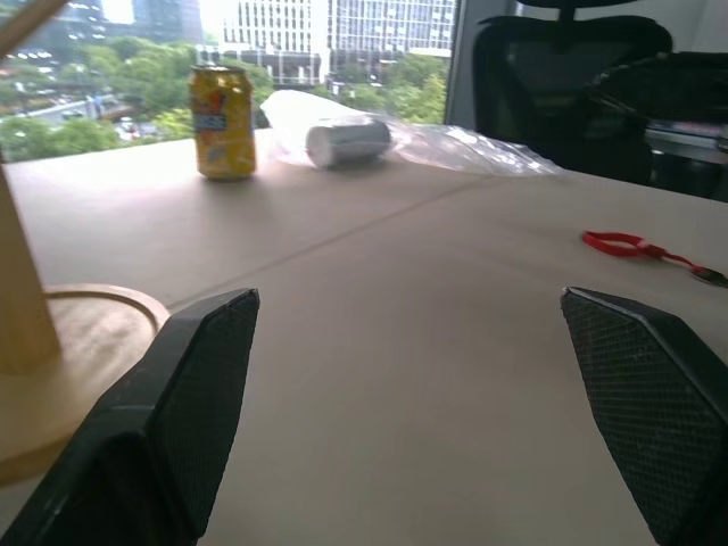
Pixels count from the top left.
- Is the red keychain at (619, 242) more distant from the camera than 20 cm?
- Yep.
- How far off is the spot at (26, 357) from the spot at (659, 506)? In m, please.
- Around 0.242 m.
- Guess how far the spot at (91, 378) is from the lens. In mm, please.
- Around 204 mm.
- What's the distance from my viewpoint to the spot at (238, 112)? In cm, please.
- Around 52.1 cm.
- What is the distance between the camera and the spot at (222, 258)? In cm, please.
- Around 37.3 cm.
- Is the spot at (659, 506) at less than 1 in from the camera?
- Nope.
